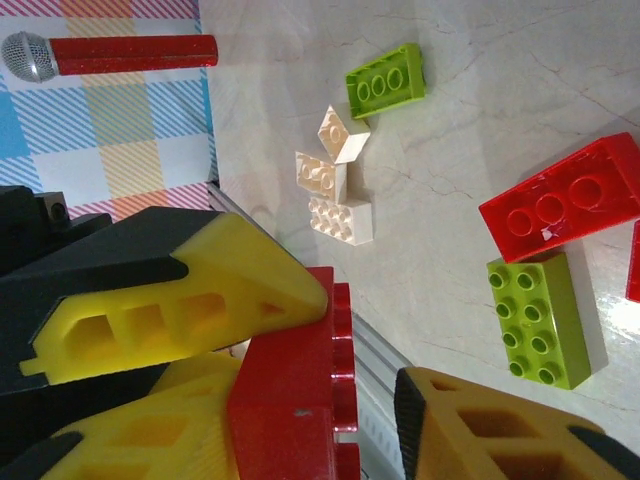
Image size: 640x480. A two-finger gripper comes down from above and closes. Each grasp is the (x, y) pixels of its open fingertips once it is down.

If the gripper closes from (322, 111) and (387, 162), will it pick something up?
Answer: Yes

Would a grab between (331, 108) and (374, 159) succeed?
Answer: Yes

